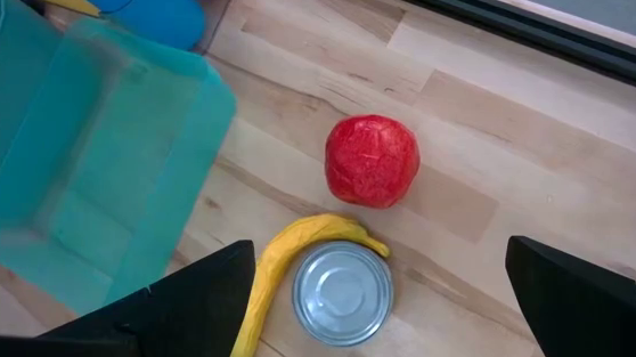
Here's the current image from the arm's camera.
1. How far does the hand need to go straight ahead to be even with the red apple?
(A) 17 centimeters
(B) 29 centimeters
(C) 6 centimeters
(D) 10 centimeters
A
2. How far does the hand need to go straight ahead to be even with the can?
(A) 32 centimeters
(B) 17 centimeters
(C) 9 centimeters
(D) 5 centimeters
B
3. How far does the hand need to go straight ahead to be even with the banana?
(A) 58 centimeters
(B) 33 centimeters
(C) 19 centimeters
C
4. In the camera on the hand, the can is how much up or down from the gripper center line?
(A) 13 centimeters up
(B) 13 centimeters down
B
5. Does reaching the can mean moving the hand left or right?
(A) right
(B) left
B
